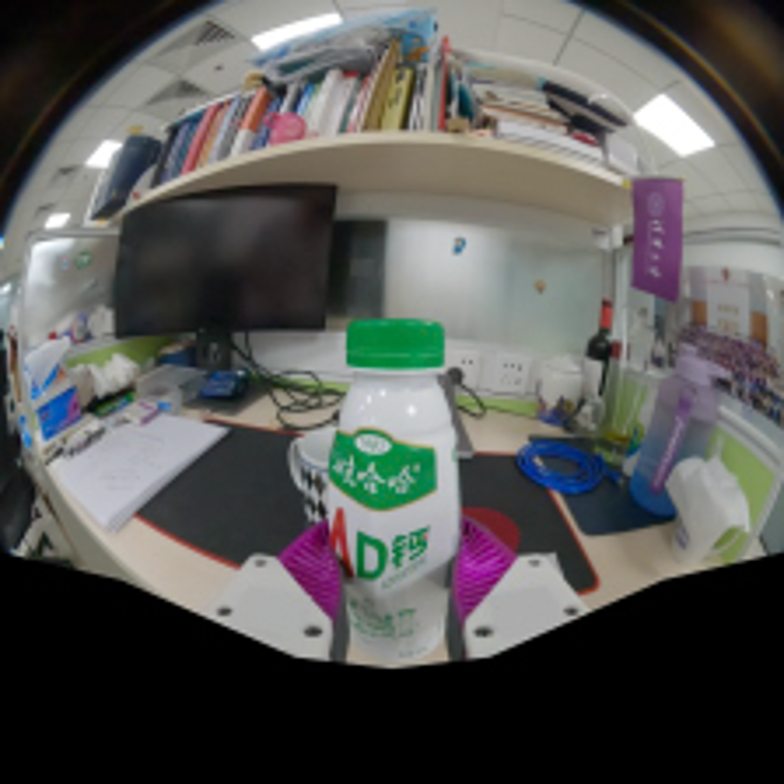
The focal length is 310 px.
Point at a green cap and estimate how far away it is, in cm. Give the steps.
Position in the image: (397, 344)
Endpoints: (395, 320), (395, 369)
Apparent size = 369 − 320 = 49 px
True size ≈ 1.6 cm
Depth = focal length × true size / apparent size = 310 × 1.6 / 49 = 10.1 cm
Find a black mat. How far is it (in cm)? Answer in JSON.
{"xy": [239, 502], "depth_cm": 31.0}
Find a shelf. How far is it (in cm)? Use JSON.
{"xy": [351, 159], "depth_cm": 41.3}
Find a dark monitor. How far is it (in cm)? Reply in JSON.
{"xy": [229, 264], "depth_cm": 54.3}
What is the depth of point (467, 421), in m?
0.622
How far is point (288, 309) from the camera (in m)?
0.606
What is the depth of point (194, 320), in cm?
56.1
